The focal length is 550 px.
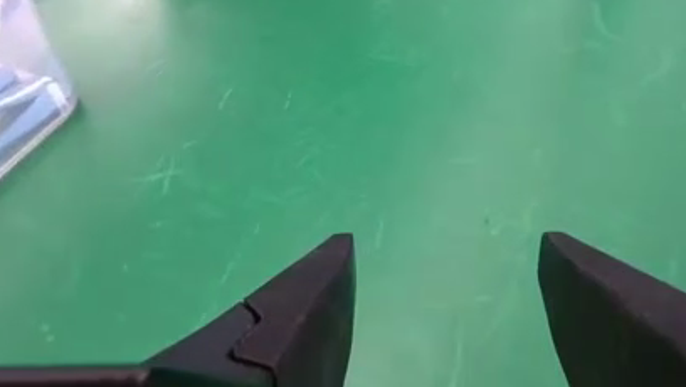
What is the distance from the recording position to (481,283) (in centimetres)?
23.0

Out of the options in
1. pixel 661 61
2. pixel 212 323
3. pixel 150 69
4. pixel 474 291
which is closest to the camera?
pixel 212 323

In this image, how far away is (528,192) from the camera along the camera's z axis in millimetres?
255

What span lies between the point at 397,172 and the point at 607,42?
0.527 ft

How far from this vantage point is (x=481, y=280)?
231 millimetres

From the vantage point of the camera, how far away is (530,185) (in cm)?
25.7

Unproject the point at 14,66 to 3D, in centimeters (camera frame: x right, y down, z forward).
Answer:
(-16.5, -6.4, 28.8)

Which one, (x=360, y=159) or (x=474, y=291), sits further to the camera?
(x=360, y=159)

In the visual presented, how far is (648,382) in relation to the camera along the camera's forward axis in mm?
67

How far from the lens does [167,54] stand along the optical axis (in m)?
0.35

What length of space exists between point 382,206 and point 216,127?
110mm

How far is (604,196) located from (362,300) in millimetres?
124

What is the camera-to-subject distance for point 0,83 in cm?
28.5

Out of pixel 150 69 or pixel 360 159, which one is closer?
pixel 360 159

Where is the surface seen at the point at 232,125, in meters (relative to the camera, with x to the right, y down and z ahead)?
(-0.060, -0.038, 0.309)

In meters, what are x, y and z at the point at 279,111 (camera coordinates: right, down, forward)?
(-0.035, -0.046, 0.311)

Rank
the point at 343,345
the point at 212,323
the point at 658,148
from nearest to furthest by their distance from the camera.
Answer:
the point at 212,323 < the point at 343,345 < the point at 658,148

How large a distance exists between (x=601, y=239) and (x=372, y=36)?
0.19 m

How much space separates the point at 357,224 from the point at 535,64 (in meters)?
0.15

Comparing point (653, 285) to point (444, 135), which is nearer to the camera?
point (653, 285)

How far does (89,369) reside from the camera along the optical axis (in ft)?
0.13

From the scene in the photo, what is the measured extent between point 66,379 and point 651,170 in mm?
275

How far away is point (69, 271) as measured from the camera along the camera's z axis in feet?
0.86
